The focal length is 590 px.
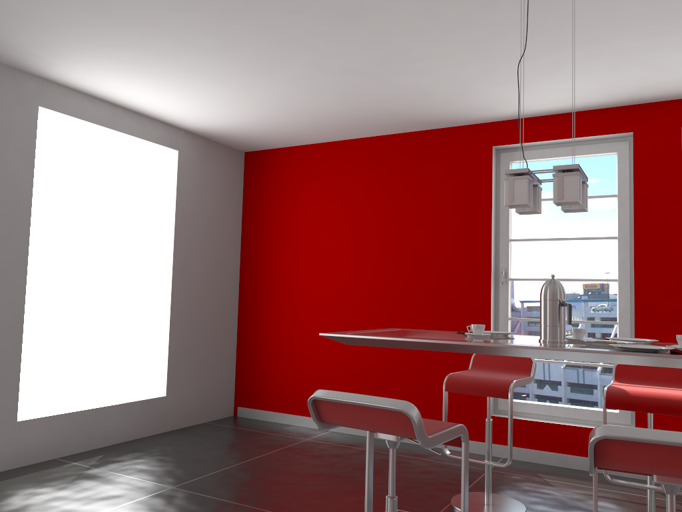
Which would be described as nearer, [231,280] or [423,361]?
[423,361]

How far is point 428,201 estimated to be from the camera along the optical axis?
4.92m

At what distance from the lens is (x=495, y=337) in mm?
2745

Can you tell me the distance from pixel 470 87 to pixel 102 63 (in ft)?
7.84

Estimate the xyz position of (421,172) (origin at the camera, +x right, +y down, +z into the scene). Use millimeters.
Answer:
(682, -704, 4974)

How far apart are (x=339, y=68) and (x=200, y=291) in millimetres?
2557

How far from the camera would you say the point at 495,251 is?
4.72m

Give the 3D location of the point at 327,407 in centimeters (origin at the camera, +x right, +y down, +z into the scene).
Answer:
(-5, 50, 195)

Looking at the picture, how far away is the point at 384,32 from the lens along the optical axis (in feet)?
10.5

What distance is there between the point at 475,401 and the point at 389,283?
3.88 feet

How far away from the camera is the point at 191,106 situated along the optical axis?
179 inches

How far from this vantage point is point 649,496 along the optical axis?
118 inches

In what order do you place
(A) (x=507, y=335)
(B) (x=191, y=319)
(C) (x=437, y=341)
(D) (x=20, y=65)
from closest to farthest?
(C) (x=437, y=341)
(A) (x=507, y=335)
(D) (x=20, y=65)
(B) (x=191, y=319)

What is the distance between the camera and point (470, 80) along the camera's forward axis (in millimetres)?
3848

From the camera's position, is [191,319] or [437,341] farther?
[191,319]

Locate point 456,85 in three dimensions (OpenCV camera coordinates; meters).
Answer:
(0.77, -1.14, 3.94)

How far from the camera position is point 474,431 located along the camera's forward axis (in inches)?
181

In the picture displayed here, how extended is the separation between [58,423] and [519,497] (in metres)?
3.11

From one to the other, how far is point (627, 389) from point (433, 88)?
223 centimetres

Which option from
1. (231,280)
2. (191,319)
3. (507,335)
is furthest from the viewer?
(231,280)

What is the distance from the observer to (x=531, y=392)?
14.8ft

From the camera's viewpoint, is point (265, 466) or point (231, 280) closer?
point (265, 466)

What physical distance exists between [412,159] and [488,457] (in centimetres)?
257
